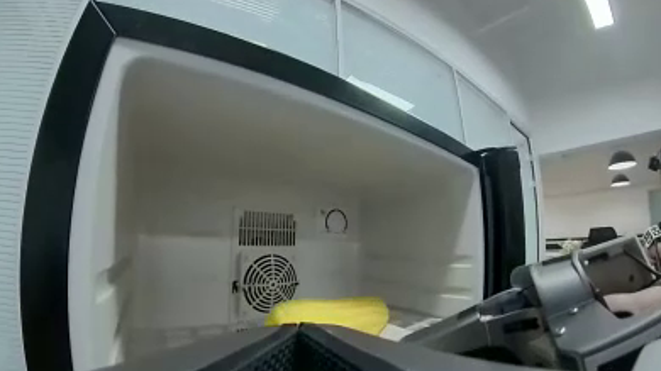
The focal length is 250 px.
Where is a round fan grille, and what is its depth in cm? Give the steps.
Position in the image: (265, 278)
Edge pixels: (244, 296), (294, 267)
Span in the image = sqrt((294 - 244)^2 + (296 - 267)^2) = 58 px
Real span ≈ 7.8 cm
Depth = focal length * real span / span in the image = 250 * 7.8 / 58 = 33.6 cm
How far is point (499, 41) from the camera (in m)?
2.00
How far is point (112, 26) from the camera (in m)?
0.09
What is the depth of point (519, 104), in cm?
239.5
